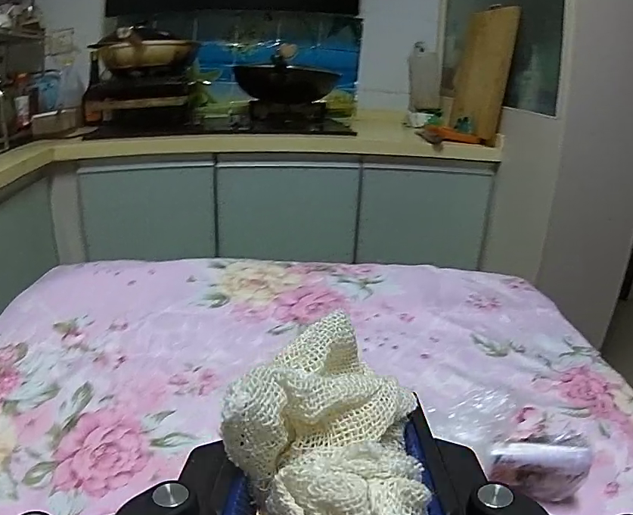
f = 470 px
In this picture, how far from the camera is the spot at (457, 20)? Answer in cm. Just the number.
143.3
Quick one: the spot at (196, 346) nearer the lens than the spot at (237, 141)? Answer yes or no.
yes
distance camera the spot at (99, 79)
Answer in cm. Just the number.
142.0
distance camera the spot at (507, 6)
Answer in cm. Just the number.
109.5
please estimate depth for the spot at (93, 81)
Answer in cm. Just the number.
142.3
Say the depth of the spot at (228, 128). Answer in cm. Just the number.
118.2
